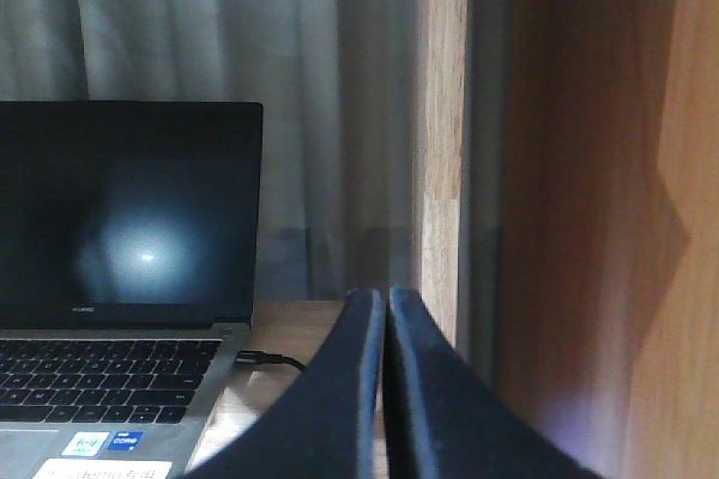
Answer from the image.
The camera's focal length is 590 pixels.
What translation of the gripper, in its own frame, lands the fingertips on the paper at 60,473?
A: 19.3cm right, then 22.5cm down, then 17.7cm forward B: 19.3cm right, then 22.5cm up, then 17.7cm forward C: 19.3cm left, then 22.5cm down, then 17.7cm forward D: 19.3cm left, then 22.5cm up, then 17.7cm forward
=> C: 19.3cm left, then 22.5cm down, then 17.7cm forward
